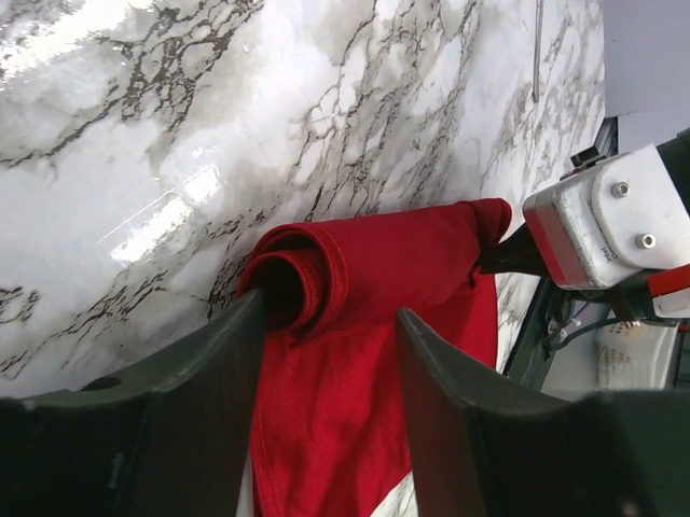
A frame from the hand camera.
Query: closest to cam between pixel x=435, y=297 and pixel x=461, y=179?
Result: Pixel x=435, y=297.
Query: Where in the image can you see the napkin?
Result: x=356, y=355
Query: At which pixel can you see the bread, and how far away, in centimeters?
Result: No bread visible.
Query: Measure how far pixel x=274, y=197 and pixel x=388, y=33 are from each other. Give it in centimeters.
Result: 11.1 centimetres.
